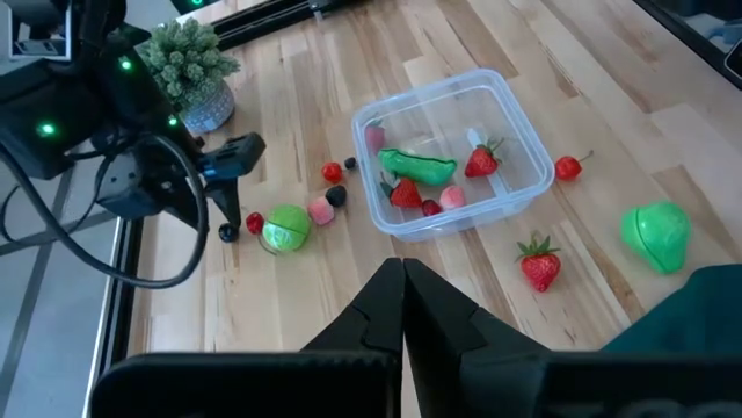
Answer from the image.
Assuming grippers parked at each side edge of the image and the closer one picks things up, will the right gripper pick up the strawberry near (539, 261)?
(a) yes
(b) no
a

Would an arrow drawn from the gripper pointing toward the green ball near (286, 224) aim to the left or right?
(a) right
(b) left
b

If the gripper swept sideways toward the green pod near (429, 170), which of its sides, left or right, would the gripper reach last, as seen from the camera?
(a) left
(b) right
b

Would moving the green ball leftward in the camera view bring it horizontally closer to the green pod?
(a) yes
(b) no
b

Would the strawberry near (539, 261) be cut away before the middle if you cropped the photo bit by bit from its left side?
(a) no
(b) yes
a

